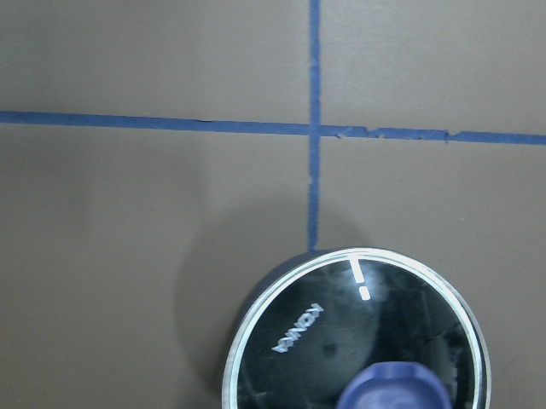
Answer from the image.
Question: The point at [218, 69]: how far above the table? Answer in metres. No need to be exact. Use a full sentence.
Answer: The point at [218, 69] is 0.00 m above the table.

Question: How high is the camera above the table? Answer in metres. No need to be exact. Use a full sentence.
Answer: The camera is 0.35 m above the table.

